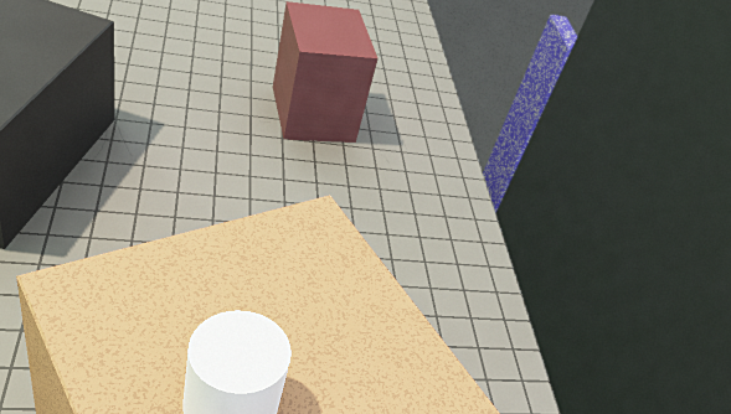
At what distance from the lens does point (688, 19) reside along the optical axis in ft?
2.814

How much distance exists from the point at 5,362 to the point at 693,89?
2.506ft

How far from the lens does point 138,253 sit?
264 mm

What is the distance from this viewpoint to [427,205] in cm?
45.3

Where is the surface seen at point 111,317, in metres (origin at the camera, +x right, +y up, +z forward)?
(-0.081, -0.036, 0.242)

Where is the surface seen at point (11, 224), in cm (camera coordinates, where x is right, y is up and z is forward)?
(-16.5, -0.9, 36.1)

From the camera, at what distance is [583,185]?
1.060m

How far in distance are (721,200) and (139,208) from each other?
0.621 meters

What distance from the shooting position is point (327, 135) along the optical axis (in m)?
0.474

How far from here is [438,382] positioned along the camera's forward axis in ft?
0.821

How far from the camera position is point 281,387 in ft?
0.698

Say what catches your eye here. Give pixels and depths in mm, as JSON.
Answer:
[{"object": "block", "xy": [323, 72], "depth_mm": 440}, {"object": "cylinder", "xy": [235, 377], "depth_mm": 203}, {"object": "box", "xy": [341, 400], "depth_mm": 237}]

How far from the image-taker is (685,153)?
839 millimetres
